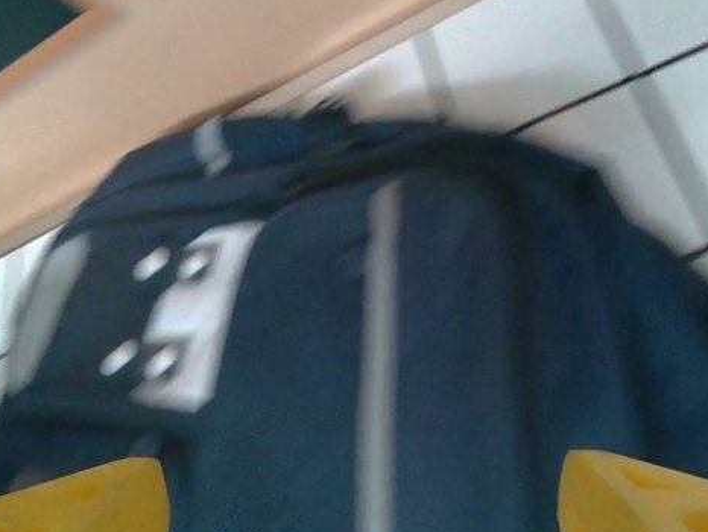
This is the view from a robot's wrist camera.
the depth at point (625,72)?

Looks like 0.318 m.

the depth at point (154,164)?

Looks like 0.399 m.

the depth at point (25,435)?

Looks like 0.362 m.

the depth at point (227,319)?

Looks like 0.308 m.

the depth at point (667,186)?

Looks like 0.290 m.

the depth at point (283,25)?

Looks like 0.403 m.

